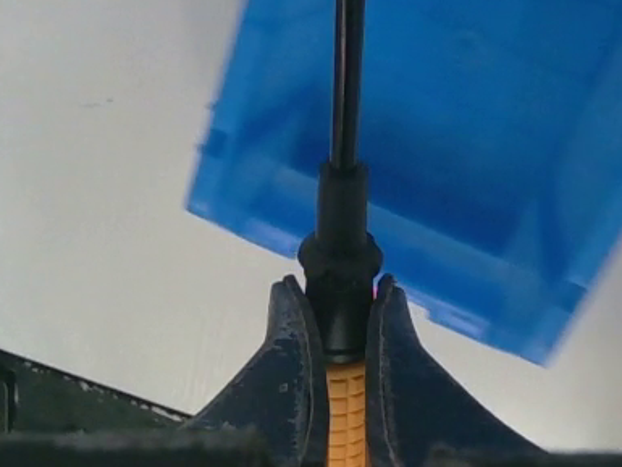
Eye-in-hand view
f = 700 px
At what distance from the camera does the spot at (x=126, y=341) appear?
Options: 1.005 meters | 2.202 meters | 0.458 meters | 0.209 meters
0.458 meters
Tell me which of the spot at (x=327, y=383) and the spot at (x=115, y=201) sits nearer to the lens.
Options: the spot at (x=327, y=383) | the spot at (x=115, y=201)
the spot at (x=327, y=383)
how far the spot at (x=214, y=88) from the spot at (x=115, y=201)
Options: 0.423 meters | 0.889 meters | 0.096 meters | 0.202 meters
0.096 meters
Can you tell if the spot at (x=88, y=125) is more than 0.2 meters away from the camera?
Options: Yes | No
Yes
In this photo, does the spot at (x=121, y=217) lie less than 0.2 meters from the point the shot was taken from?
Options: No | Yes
No
